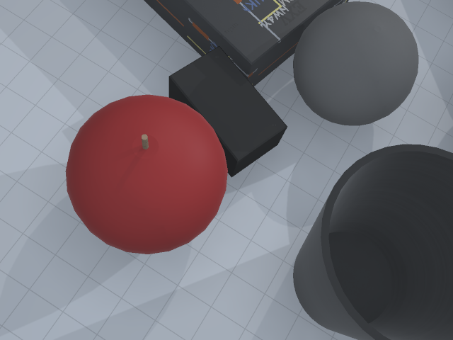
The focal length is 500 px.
1. Which lies at the greater depth: the cup at (383, 248) or the spot at pixel (77, 196)?
The cup at (383, 248)
2. Give me the range from the camera to the box at (228, 108). Use millimeters.
270 mm
3. How much distance lies between the ball at (355, 63) and the cup at (383, 248), point to point (millimeters)?
102 mm
4. need distance the box at (228, 108) to the spot at pixel (77, 196)
Use millimeters.
95 mm
5. How much distance separates the camera from the spot at pixel (183, 261) (millimeters)?
268 mm
6. Determine whether the ball at (355, 63) is positioned at a distance of less than 400 mm from the camera.
Yes
7. Is the spot at pixel (114, 221) in front of the spot at pixel (245, 118), as seen from the camera?
Yes
8. Tell me the distance from the viewpoint to the spot at pixel (287, 1). Use millimeters.
286 mm
